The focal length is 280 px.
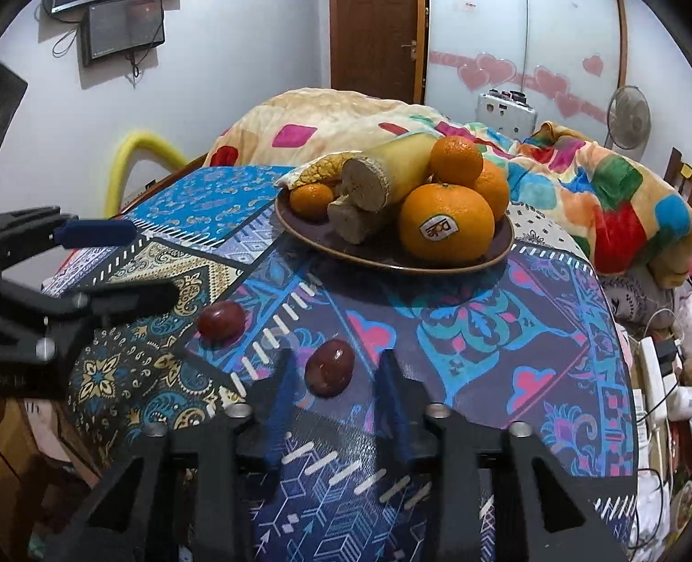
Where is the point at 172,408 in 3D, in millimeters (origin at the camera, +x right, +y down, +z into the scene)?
(-79, 58, 100)

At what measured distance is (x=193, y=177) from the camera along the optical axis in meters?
0.330

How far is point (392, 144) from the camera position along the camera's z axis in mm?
165

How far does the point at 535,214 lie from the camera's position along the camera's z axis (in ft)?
0.793

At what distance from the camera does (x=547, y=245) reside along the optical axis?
0.695ft

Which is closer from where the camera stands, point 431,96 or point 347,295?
point 347,295

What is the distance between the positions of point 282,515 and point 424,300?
0.131 m

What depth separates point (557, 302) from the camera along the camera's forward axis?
6.21 inches

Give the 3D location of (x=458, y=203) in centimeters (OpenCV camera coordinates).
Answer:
(6.2, -4.2, 14.1)

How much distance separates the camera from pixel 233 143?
61.6cm

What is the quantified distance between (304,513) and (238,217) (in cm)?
23.0

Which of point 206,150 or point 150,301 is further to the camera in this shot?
point 206,150

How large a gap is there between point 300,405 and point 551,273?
203mm

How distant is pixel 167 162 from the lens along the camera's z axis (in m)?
1.084

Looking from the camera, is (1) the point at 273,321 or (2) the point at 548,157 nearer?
(1) the point at 273,321

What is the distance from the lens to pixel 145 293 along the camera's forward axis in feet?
0.301

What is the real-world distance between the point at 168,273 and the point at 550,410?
0.839 ft

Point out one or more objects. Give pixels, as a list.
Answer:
- plate [389, 262]
